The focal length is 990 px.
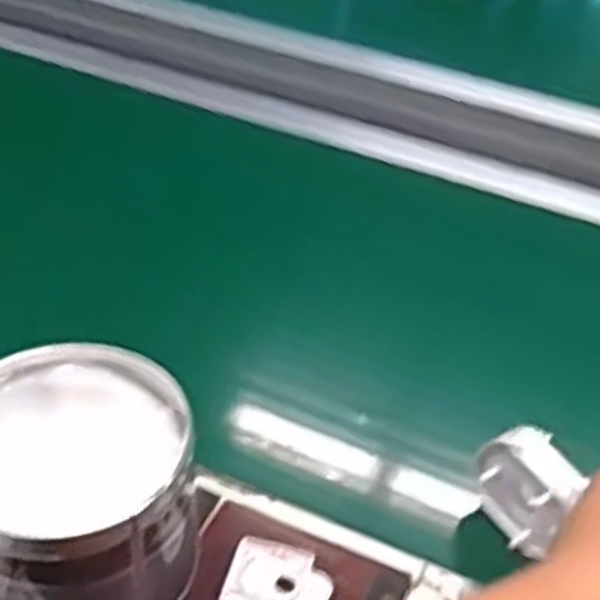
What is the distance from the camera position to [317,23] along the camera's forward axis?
1753 millimetres

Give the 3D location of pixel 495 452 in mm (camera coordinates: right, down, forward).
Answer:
(113, 88, 573)

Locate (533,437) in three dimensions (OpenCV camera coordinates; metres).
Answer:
(0.130, 0.077, 0.555)

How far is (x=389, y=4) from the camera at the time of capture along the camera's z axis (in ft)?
5.573

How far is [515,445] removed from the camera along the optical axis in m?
0.559

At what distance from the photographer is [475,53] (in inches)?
67.92

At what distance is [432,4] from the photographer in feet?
5.537

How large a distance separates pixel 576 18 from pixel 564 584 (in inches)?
58.12

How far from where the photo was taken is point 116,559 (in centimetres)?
48.0

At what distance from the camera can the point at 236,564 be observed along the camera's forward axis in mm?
538

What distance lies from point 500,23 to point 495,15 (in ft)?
0.059

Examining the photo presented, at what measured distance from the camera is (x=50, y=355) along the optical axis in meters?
0.536

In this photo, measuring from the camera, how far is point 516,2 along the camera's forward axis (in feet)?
5.462

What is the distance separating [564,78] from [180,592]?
4.761ft

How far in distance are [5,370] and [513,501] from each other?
297mm

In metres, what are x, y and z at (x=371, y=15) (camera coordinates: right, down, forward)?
(0.120, -0.474, 1.711)

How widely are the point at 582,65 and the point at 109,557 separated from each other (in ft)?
4.912

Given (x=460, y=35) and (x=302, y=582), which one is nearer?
(x=302, y=582)

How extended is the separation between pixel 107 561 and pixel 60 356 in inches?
4.68
